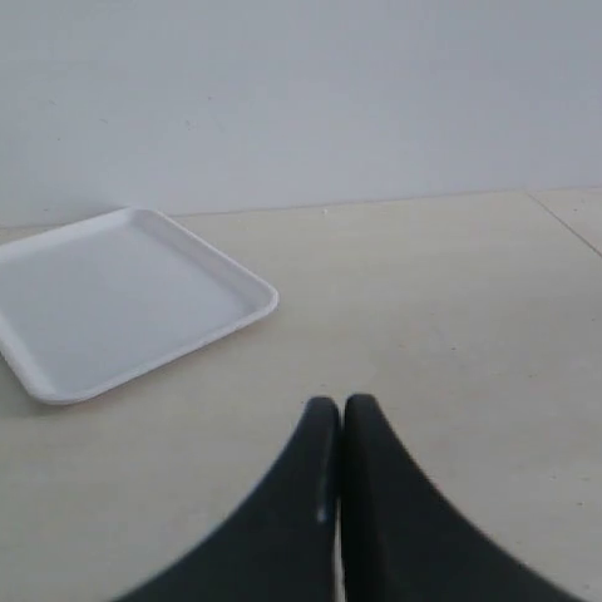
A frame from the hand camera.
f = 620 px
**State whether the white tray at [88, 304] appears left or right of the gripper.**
left

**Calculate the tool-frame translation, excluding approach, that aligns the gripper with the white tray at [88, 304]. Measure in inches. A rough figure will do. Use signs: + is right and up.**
-8, -5

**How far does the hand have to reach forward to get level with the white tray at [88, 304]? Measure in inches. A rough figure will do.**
15

